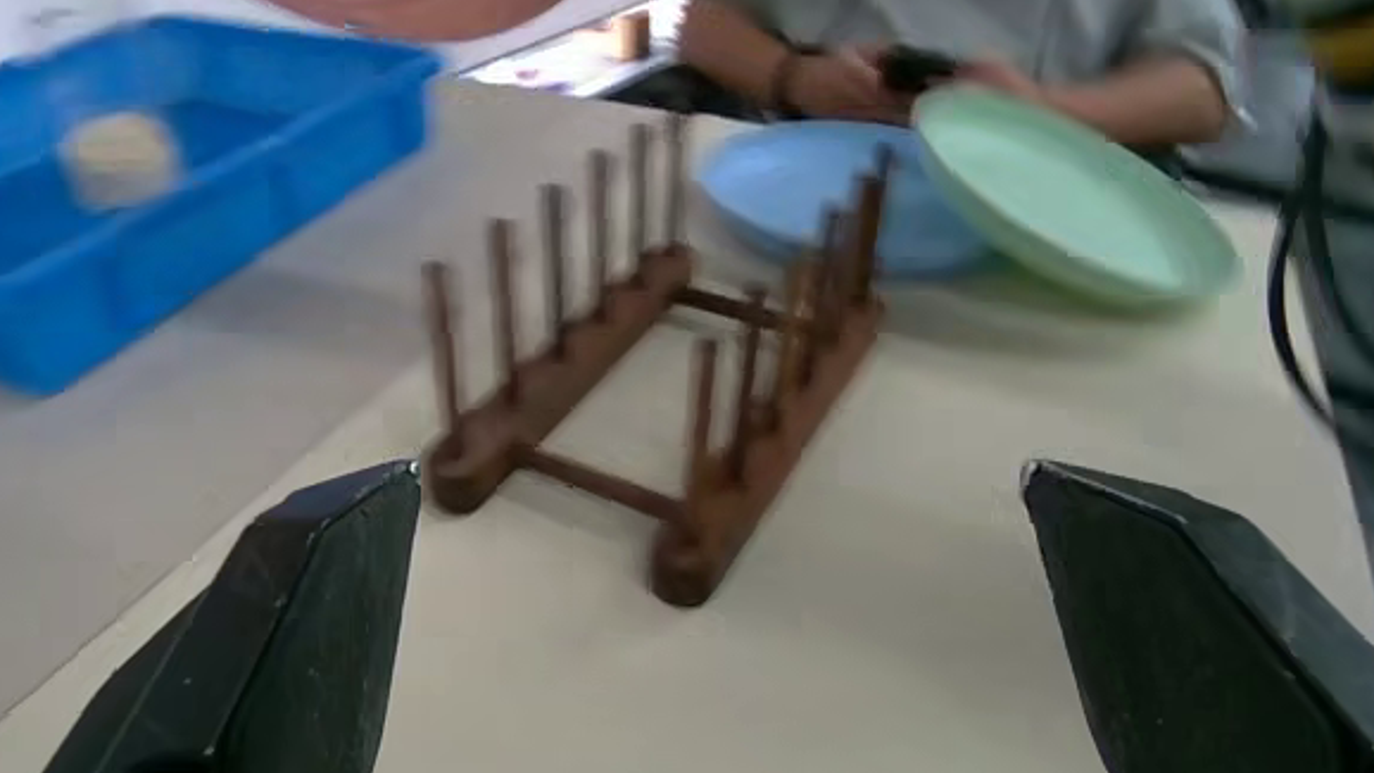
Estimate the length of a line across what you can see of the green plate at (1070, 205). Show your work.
Physical size ≈ 18.7 cm
Endpoints: (916, 122), (1226, 289)
Apparent size = √((1226 − 916)² + (289 − 122)²) = 352 px
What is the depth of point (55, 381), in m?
0.413
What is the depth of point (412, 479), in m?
0.102
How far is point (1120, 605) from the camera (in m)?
0.084
